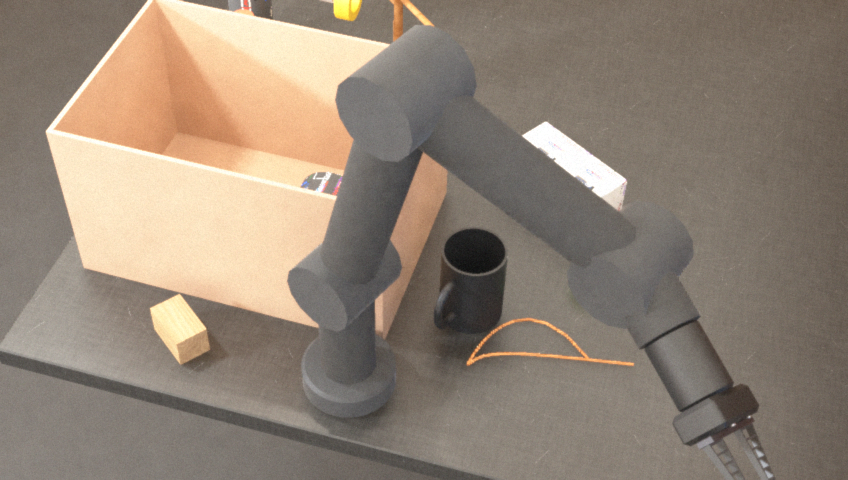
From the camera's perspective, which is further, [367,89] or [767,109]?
[767,109]

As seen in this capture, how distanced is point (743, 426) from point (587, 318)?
389 mm

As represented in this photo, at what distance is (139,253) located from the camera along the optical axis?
140.4cm

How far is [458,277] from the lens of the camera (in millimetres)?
1336

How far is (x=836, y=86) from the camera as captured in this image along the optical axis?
1.720 m

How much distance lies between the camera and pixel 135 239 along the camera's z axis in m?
1.387

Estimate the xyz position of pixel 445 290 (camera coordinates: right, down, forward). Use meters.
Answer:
(0.024, 0.056, 1.330)

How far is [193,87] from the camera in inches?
61.13

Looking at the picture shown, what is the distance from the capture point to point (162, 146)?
1.586 m

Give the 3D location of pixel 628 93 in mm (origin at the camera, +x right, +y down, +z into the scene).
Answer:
(288, -206, 1701)

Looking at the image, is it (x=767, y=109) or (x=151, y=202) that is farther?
(x=767, y=109)

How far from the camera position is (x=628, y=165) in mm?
1600

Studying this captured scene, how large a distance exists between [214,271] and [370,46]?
0.319 metres

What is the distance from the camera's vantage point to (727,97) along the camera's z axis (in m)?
1.699

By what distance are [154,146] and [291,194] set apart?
0.383 metres

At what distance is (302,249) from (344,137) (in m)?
0.268

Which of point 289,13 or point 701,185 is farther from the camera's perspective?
point 289,13
